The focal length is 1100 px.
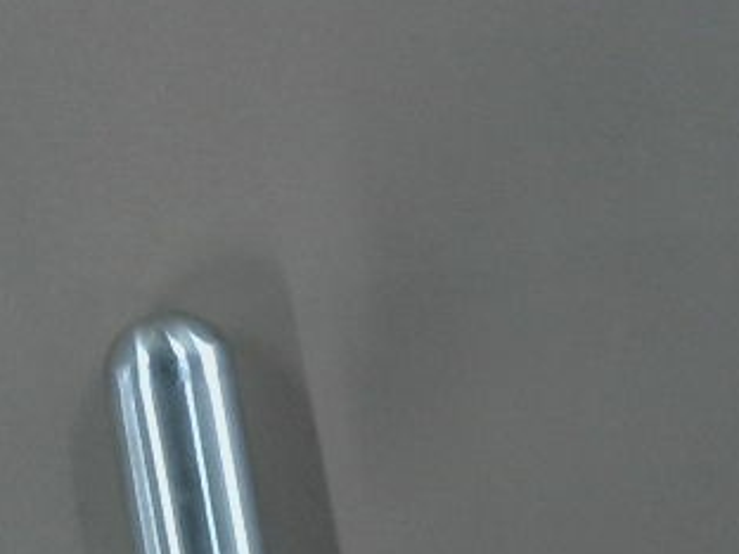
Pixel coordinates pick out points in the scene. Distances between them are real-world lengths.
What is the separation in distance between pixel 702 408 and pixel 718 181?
0.05 meters

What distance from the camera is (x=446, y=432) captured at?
8.77 inches

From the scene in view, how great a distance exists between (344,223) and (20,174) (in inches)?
2.57

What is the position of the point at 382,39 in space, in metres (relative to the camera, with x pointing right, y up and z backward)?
(0.003, 0.048, -0.221)

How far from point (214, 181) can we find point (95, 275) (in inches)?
1.18

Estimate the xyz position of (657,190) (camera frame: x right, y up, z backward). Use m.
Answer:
(0.058, 0.018, -0.227)

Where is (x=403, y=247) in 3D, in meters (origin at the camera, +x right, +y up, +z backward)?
(0.007, 0.006, -0.222)

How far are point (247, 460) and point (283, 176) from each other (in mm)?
56

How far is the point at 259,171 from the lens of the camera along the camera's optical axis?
0.717 feet

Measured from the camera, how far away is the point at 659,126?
227 mm

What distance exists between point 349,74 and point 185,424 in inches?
3.01

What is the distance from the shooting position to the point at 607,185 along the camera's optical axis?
22.6 cm

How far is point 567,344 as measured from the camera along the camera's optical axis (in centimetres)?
22.5

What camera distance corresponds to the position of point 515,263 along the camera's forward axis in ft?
0.73

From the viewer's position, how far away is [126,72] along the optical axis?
21.6 centimetres

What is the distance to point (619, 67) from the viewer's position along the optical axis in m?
0.23

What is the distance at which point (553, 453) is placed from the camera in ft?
0.74

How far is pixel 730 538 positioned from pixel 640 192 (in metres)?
0.07
